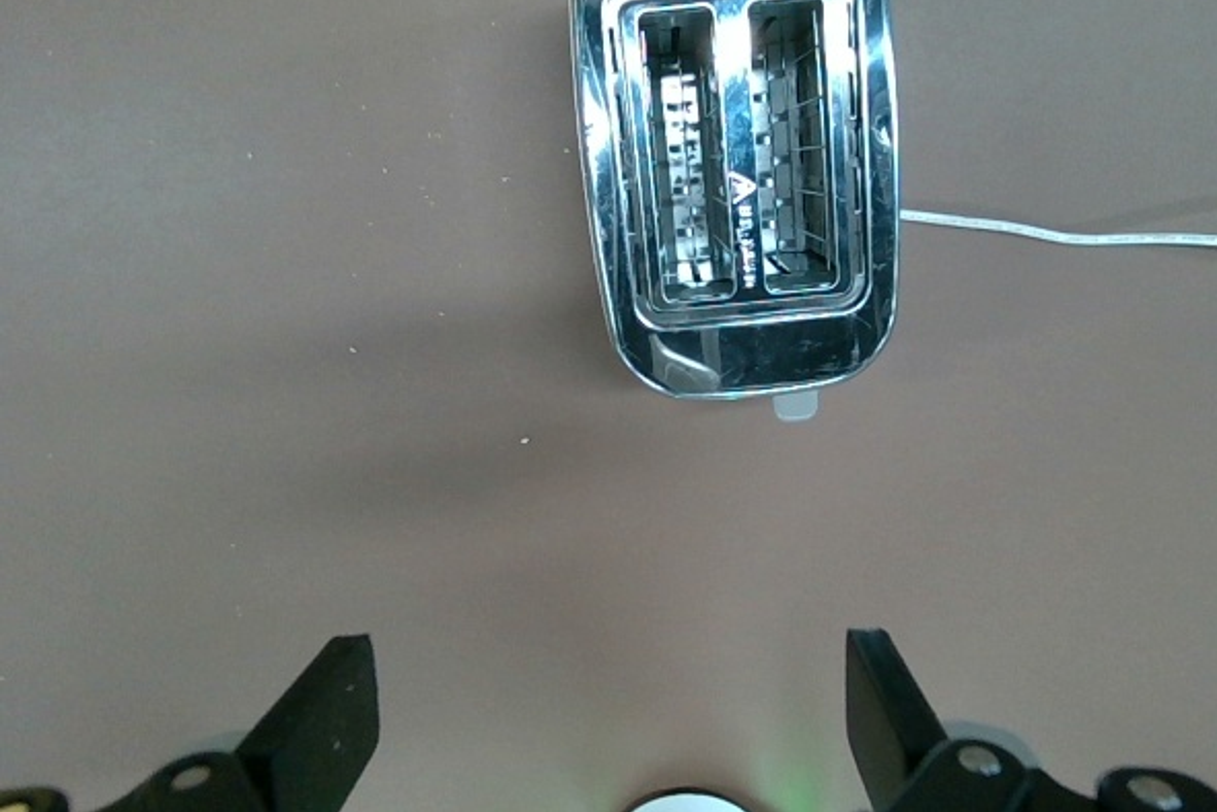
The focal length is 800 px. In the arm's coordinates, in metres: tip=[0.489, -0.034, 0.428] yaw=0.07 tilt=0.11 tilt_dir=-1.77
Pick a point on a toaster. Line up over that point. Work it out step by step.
Toaster: at (738, 134)
Where the gripper would land: (651, 364)
Offset right in the picture ≈ 0.043 m
Offset up in the picture ≈ 0.113 m
Picture right, in the arm's axes = (cos(yaw), sin(yaw)) = (cos(0.07), sin(0.07)) = (0.998, 0.070)
Picture up, in the arm's axes = (-sin(yaw), cos(yaw)) = (-0.070, 0.998)
Move = offset right · picture right + offset up · picture up = 0.043 · (0.998, 0.070) + 0.113 · (-0.070, 0.998) = (0.035, 0.116) m
Goal = tip + move = (0.489, -0.034) + (0.035, 0.116) = (0.524, 0.082) m
Length of the move = √(0.035² + 0.116²) = 0.121 m
Already lined up (within 0.02 m)? 0.121 ≥ 0.02, so no
